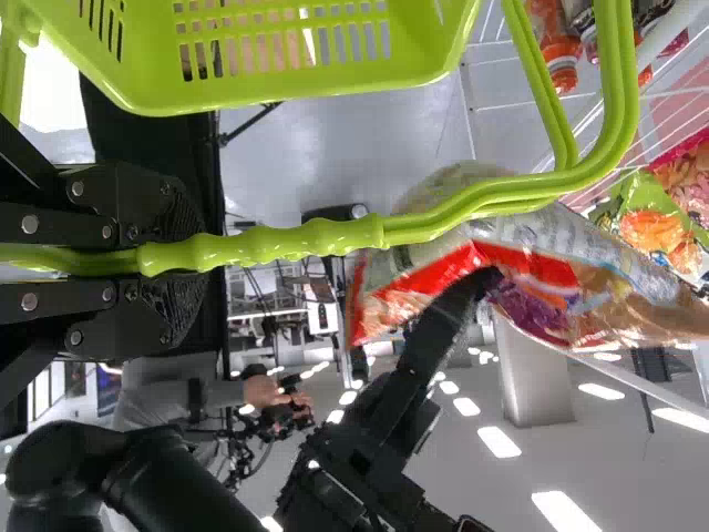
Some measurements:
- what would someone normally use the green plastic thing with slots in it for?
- carrying shopping
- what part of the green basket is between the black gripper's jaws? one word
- handle
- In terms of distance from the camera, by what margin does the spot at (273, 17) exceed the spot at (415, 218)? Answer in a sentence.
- The depth of the spot at (273, 17) exceeds that of the spot at (415, 218) by 6 in.
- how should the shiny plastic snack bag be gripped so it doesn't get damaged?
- pinch it gently by an edge so you don't pop it or crush what's inside.
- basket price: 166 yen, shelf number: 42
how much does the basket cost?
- 166 yen
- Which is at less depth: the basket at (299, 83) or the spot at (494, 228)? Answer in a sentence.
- The nearer to the camera, of the basket at (299, 83) and the spot at (494, 228), is the spot at (494, 228).
